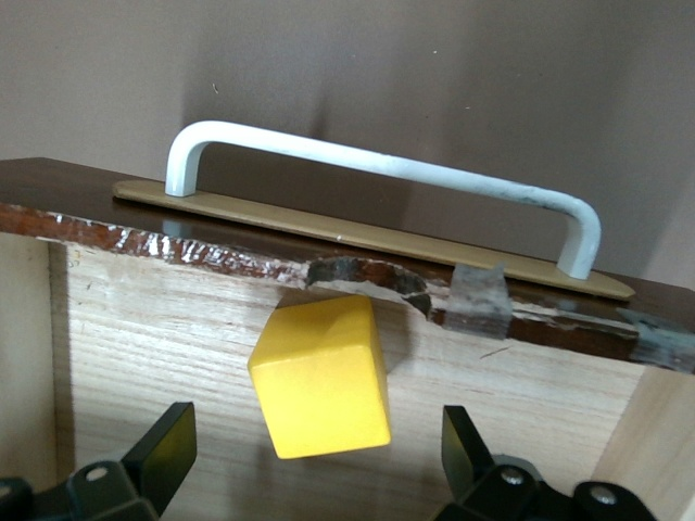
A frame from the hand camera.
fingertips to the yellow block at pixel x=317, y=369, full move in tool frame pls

left: 0.2 cm, up: 1.9 cm, back: 0.0 cm

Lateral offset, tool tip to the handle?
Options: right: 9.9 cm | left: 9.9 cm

right: 9.9 cm

